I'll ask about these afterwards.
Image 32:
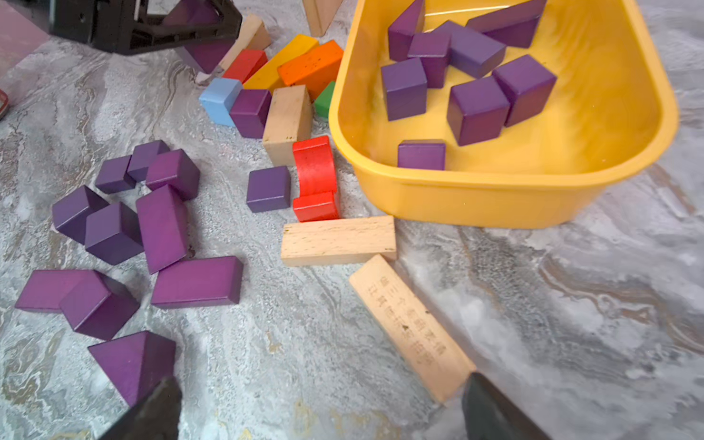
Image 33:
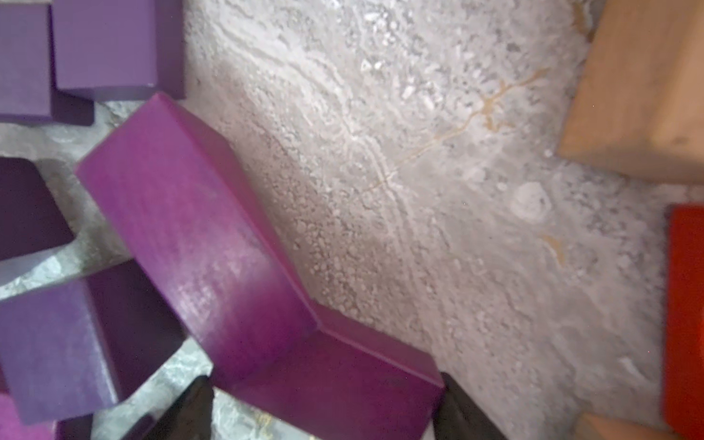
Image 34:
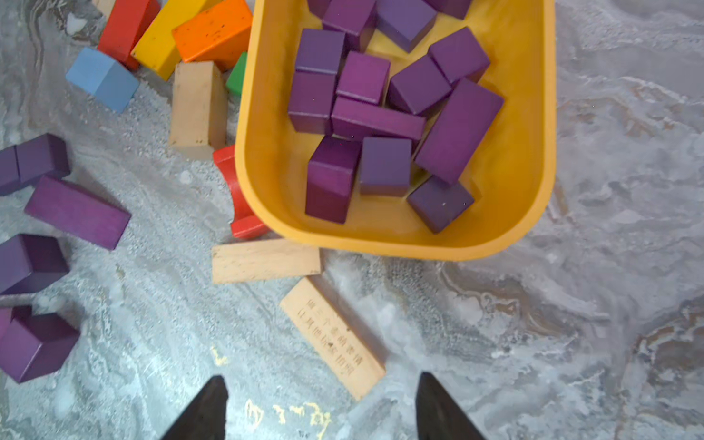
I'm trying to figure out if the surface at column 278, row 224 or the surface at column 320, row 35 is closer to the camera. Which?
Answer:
The surface at column 278, row 224
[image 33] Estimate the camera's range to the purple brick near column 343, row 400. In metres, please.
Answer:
0.086 m
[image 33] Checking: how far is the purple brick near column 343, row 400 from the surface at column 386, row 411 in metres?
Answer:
0.011 m
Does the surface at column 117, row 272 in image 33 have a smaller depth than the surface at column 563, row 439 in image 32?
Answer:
Yes
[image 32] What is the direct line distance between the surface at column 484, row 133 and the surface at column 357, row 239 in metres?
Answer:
0.116 m
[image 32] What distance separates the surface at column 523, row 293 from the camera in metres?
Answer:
0.194 m
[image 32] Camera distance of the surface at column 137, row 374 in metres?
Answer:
0.168 m
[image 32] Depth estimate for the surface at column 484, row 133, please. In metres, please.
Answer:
0.237 m
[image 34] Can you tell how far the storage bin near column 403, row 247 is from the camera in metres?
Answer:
0.163 m
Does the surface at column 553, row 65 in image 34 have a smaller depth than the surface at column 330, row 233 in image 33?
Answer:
No
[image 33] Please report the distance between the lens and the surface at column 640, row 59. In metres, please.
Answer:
0.073 m
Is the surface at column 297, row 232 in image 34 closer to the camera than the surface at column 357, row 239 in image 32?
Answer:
Yes
